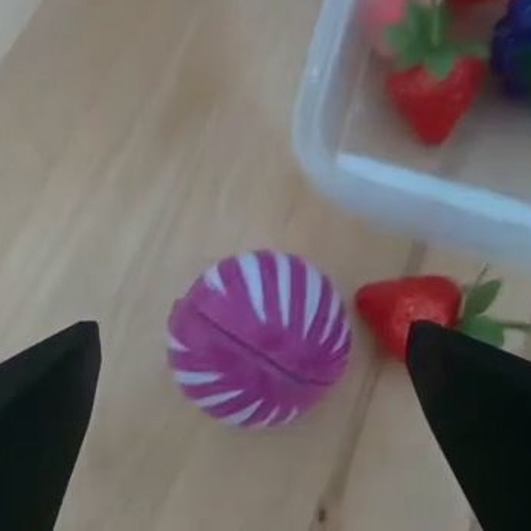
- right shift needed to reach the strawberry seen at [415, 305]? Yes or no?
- yes
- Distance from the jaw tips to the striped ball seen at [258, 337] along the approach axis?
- 24 millimetres
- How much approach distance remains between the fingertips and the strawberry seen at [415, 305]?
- 47 millimetres
